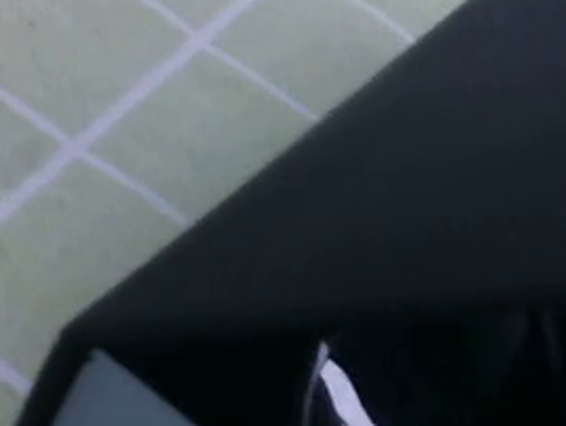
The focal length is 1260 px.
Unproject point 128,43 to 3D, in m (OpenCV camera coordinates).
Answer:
(-0.028, -0.031, 0.236)

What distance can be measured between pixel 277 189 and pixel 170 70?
82 millimetres

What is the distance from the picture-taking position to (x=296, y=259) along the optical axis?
13.9cm

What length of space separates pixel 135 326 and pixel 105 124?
0.281 feet

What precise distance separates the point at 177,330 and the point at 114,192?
0.075 meters

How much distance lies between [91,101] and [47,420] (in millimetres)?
87

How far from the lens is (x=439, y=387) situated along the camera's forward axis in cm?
16.8

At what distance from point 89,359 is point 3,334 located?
0.040m

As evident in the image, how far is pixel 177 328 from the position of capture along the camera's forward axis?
0.441 ft

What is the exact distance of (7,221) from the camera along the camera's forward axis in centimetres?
19.0

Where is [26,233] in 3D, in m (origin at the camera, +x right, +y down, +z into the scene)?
(-0.039, 0.003, 0.190)

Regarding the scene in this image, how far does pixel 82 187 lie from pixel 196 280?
0.066m

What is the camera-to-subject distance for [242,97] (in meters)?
0.240

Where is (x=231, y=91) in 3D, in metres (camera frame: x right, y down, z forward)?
(-0.010, -0.023, 0.240)

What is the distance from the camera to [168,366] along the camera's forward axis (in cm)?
13.9

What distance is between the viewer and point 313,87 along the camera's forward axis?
253mm

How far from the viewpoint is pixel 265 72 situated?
24.9cm

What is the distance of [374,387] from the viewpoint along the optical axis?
16.3 centimetres
